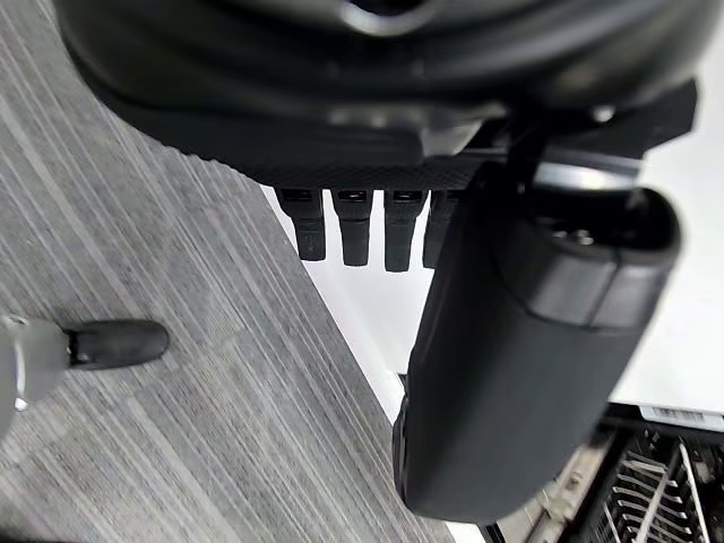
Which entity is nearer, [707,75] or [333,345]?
[707,75]

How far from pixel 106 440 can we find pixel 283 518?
0.310 meters

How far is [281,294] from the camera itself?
62.5 centimetres

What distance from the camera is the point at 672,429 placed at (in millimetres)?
310

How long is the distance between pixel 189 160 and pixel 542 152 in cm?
64.1

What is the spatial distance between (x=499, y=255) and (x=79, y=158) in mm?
648

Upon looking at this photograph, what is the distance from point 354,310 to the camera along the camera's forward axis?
1.976ft

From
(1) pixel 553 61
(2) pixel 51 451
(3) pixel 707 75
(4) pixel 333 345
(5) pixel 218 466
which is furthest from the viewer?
(4) pixel 333 345

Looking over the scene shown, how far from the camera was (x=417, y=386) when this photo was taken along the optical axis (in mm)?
68

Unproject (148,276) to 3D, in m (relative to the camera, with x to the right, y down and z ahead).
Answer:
(-0.352, -0.014, 0.518)

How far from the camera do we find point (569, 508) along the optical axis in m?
0.317

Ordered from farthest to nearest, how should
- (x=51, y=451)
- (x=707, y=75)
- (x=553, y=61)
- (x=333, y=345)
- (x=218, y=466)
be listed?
(x=333, y=345), (x=218, y=466), (x=51, y=451), (x=707, y=75), (x=553, y=61)

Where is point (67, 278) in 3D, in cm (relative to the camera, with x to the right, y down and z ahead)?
(-43.3, -0.9, 46.8)

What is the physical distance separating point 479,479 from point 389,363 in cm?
54.9

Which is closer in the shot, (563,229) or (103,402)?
(563,229)

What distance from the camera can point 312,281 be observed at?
0.660m

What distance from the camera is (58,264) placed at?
46.3 cm

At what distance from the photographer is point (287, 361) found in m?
0.621

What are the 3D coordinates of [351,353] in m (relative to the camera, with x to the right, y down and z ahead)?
(-0.055, 0.138, 0.689)

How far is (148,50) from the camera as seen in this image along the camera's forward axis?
0.138ft

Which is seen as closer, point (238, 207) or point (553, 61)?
point (553, 61)

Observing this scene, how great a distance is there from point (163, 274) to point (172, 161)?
0.184 m

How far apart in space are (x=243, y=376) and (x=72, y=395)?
223 millimetres
